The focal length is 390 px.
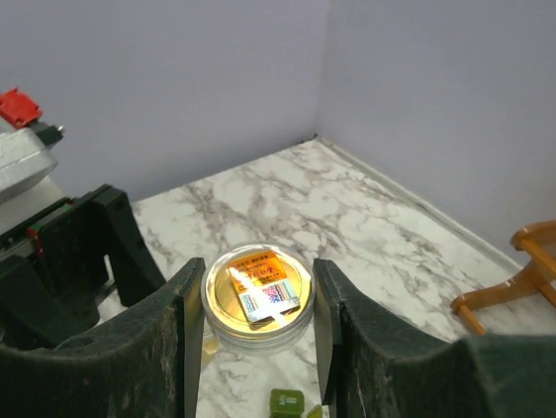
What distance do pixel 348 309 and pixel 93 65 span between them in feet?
2.163

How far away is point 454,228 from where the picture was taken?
0.767 meters

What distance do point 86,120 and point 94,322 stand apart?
481 mm

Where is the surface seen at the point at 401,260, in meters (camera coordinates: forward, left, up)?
(0.687, -0.219, -0.091)

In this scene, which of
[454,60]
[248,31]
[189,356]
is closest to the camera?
[189,356]

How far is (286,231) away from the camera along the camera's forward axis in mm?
724

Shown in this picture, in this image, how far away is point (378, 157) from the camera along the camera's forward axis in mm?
896

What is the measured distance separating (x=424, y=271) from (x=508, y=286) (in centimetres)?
12.7

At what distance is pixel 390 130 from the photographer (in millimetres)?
839

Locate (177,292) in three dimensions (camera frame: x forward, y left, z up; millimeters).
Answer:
(105, 27, -23)

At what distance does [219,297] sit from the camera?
12.9 cm

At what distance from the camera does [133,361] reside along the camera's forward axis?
2.68 inches

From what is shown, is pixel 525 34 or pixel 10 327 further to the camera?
pixel 525 34

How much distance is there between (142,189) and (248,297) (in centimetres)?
72.8

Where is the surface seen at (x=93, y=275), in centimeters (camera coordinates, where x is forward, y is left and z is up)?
(27.4, 13.0, -4.7)

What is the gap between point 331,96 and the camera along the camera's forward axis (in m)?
0.943

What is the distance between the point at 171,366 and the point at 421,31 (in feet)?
2.507

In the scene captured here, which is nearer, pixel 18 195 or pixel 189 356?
pixel 189 356

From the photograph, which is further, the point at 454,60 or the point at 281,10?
the point at 281,10

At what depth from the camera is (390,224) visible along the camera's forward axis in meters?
0.759

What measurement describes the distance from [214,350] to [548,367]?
540 mm

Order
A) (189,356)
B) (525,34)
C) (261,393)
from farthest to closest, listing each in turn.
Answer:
(525,34) > (261,393) > (189,356)

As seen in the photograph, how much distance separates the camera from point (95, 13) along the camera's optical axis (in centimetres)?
58.2
